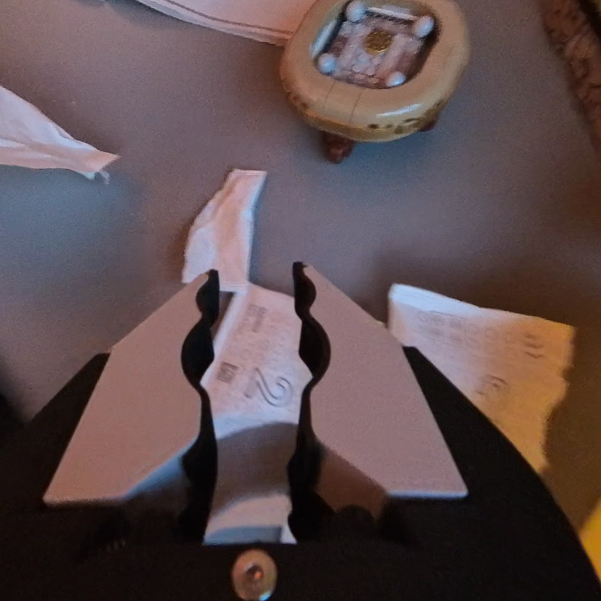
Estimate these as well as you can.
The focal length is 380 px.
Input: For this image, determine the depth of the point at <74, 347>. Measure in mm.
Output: 231 mm.
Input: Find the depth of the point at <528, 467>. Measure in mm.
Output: About 72 mm from the camera.
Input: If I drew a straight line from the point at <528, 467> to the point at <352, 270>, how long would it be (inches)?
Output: Roughly 6.9 in.
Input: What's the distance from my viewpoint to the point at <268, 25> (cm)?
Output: Approximately 29.3 cm.
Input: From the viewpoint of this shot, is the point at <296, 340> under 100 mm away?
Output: No.
